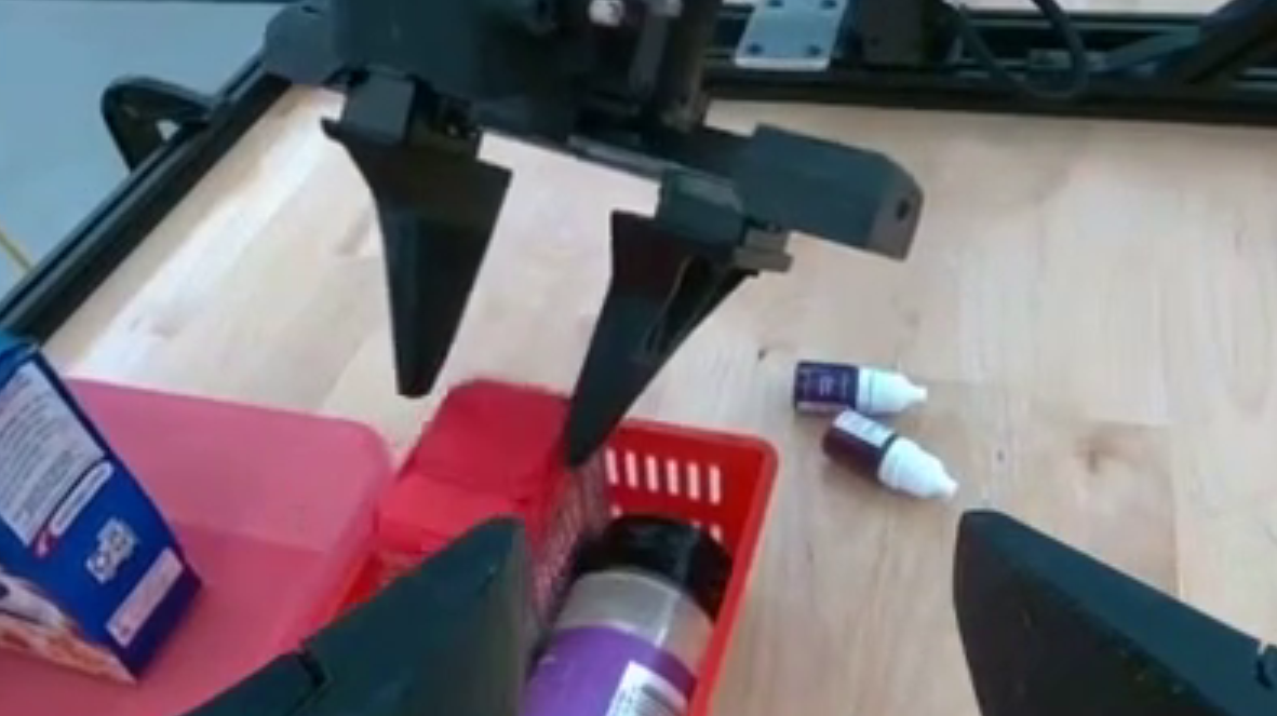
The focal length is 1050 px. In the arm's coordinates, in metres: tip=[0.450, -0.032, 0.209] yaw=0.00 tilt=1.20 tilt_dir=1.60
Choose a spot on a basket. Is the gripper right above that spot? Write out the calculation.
Basket: pixel (679, 474)
Going straight down, the gripper lands: below the picture
Gap right in the picture: about -0.011 m
Gap up in the picture: about 0.159 m
Picture right, in the arm's axes = (cos(yaw), sin(yaw)) = (cos(0.00), sin(0.00)) = (1.000, 0.000)
Picture up, in the arm's axes = (-sin(yaw), cos(yaw)) = (0.000, 1.000)
Move = gap right * picture right + gap up * picture up = -0.011 * (1.000, 0.000) + 0.159 * (0.000, 1.000) = (-0.011, 0.159) m
New position = tip + move = (0.450, -0.032) + (-0.011, 0.159) = (0.439, 0.127) m
Length of the move = sqrt((-0.011)^2 + 0.159^2) = 0.159 m
Lined up (within 0.02 m)? 0.159 >= 0.02, so no
